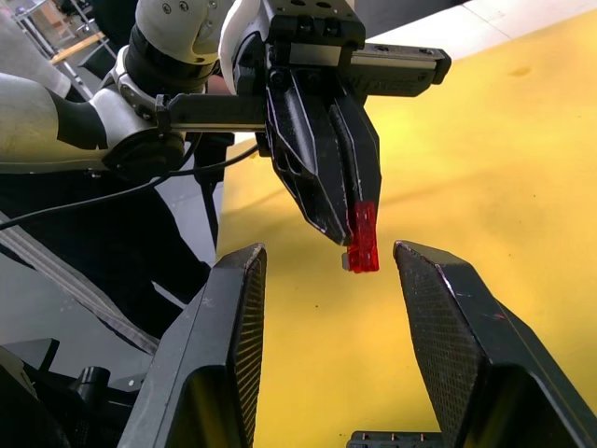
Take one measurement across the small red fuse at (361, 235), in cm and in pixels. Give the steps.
Real span ≈ 2.1 cm
Endpoints: (361, 202), (361, 273)
Span in the image = 273 - 202 = 71 px
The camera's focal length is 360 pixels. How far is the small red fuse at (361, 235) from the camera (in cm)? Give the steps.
Distance = focal length · real span / span in the image = 360 · 2.1 / 71 = 10.6 cm
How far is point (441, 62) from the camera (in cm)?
16.3
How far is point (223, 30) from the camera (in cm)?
16.5
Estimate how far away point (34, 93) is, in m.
0.237
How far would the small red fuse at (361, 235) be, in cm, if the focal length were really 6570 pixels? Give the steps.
Distance = focal length · real span / span in the image = 6570 · 2.1 / 71 = 194.3 cm
